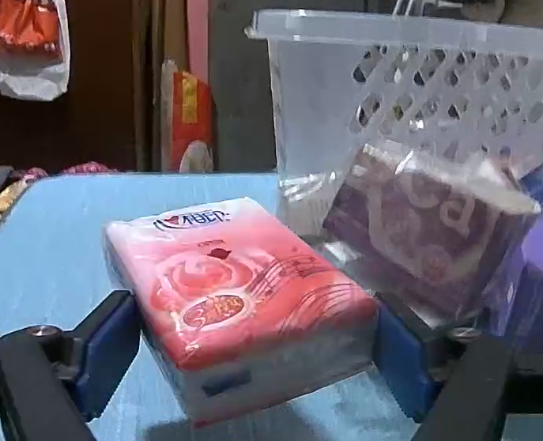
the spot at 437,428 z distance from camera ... 7.6 cm
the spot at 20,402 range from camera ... 8.0 cm
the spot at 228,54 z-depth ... 272.6 cm
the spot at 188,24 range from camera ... 271.5 cm
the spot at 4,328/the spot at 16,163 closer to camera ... the spot at 4,328
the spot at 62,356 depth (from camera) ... 10.6 cm
